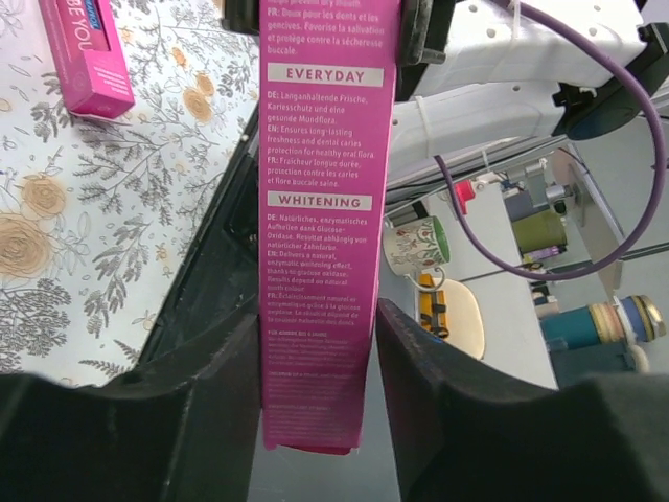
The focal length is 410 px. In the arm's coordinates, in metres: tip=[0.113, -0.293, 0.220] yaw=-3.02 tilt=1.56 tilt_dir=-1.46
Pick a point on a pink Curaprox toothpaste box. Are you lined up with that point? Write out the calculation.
Pink Curaprox toothpaste box: pixel (326, 49)
Going straight down, the gripper lands at: (28, 401)
Offset right in the picture ≈ -0.070 m (measured in the arm's xy plane; from this camera angle, the point appears right of the landing spot)
Offset up in the picture ≈ 0.017 m
Picture right, in the arm's axes = (cos(yaw), sin(yaw)) = (cos(-3.02), sin(-3.02)) = (-0.993, -0.121)
Picture up, in the arm's axes = (-sin(yaw), cos(yaw)) = (0.121, -0.993)
Move = offset right × picture right + offset up × picture up = -0.070 × (-0.993, -0.121) + 0.017 × (0.121, -0.993) = (0.072, -0.008) m
Goal = tip + move = (0.113, -0.293) + (0.072, -0.008) = (0.185, -0.301) m
Length of the move = √(0.072² + (-0.008)²) = 0.072 m
Lined up (within 0.02 m)? 0.072 ≥ 0.02, so no
